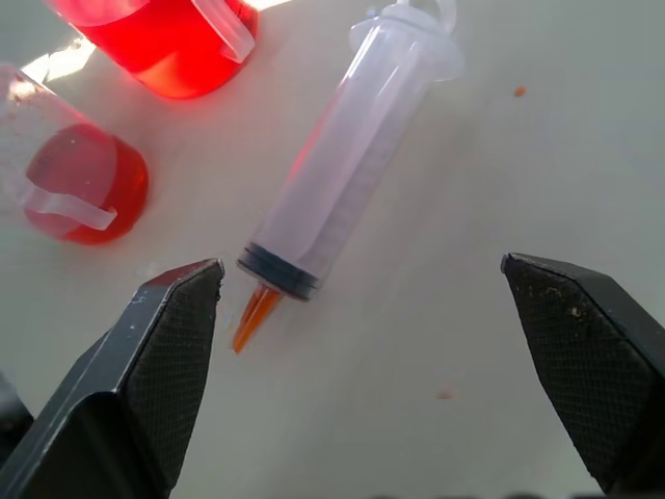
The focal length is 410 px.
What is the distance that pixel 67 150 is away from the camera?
0.199m

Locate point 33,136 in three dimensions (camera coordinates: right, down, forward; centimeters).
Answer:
(-13.5, -5.2, 18.7)

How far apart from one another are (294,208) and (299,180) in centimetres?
1.4

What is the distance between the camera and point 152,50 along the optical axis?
21.5cm

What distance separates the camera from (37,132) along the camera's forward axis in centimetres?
18.8

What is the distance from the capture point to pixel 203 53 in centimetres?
22.6

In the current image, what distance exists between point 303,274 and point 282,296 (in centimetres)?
2.2

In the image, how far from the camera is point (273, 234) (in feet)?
0.583

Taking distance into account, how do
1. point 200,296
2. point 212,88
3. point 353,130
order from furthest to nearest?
point 212,88 > point 353,130 > point 200,296

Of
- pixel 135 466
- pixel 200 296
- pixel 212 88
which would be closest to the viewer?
pixel 135 466

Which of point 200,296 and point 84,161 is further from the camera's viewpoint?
point 84,161

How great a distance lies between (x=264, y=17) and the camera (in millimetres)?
259

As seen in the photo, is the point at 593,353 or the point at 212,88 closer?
the point at 593,353

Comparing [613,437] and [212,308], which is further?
[212,308]

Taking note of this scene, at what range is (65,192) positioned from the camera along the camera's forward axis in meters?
0.200

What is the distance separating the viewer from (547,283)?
0.083 m

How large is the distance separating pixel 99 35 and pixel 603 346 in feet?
0.813

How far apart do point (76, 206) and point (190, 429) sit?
173mm

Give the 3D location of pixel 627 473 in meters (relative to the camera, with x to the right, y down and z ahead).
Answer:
(0.046, 0.034, 0.062)

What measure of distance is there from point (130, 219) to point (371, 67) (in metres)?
0.159

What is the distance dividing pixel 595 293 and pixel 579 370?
0.046ft

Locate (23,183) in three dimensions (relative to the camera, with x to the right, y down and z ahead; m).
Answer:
(-0.139, -0.030, 0.186)

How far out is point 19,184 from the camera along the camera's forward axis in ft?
0.607
